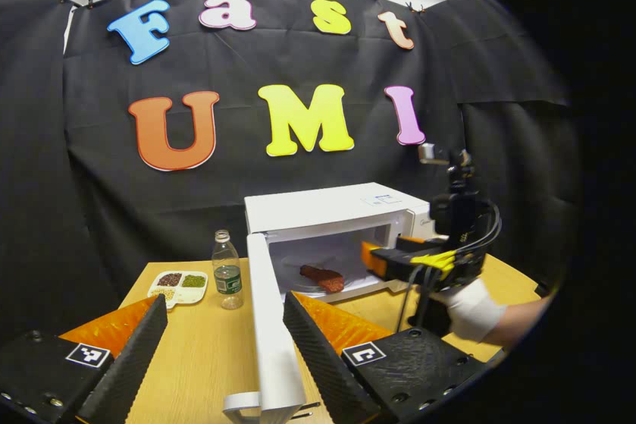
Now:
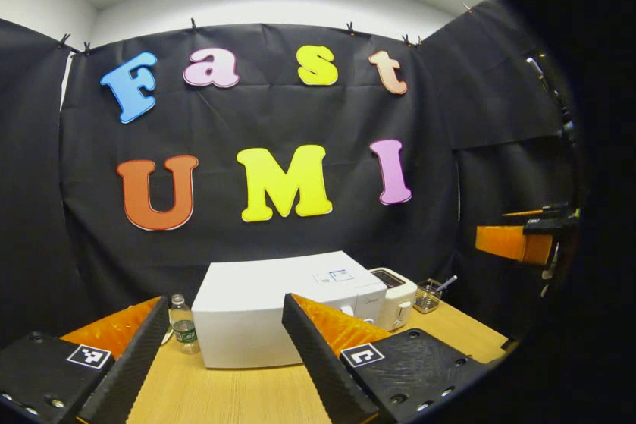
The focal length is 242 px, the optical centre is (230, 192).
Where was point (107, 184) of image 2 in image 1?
[117, 126]
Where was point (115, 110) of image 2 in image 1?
[125, 53]
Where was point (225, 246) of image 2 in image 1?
[250, 184]
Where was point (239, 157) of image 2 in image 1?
[260, 92]
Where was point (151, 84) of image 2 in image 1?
[164, 27]
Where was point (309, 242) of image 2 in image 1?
[335, 176]
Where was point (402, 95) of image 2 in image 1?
[410, 51]
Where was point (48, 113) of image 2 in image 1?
[51, 61]
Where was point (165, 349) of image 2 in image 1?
[201, 301]
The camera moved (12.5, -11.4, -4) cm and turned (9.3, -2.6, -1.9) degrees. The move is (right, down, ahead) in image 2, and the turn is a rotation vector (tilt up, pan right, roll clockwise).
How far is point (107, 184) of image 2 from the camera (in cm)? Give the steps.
Same point in image 1: (117, 126)
Lens distortion: too large to triangulate
Depth by eye ≈ 85.0 cm
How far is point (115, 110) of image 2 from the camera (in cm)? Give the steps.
Same point in image 1: (125, 53)
Lens distortion: too large to triangulate
Depth by eye ≈ 87.8 cm
